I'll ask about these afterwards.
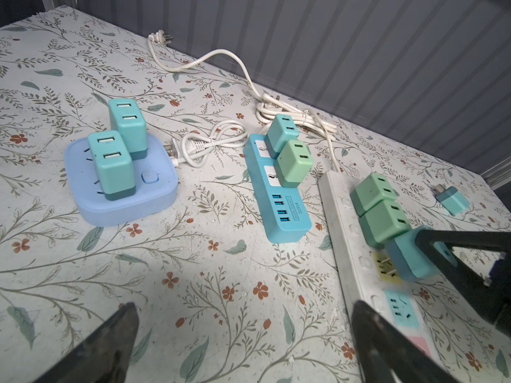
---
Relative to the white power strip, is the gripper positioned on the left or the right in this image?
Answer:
left
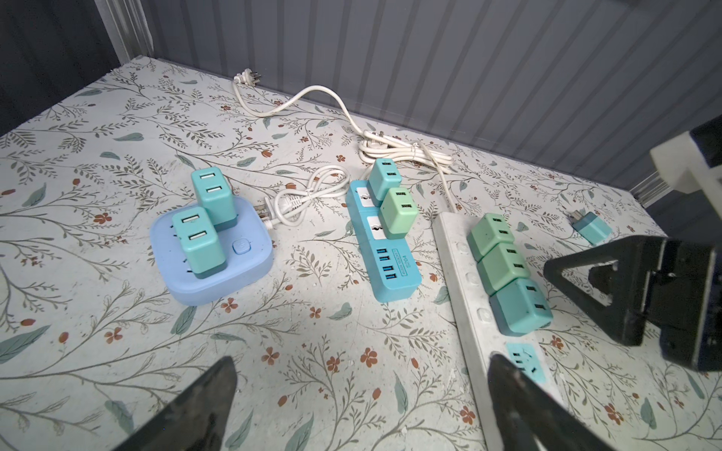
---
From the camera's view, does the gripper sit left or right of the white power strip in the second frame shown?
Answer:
left
